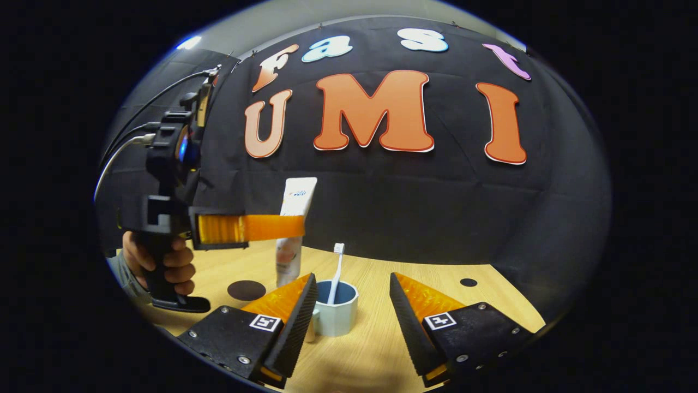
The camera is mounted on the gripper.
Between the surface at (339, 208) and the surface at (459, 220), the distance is 13.7 inches.
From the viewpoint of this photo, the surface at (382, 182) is 17.5 inches away.
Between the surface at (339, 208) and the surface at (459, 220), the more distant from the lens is the surface at (339, 208).
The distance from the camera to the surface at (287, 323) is 2.7 inches.
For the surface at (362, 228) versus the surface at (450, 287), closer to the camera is the surface at (450, 287).
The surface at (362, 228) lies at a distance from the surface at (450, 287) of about 12.4 inches.
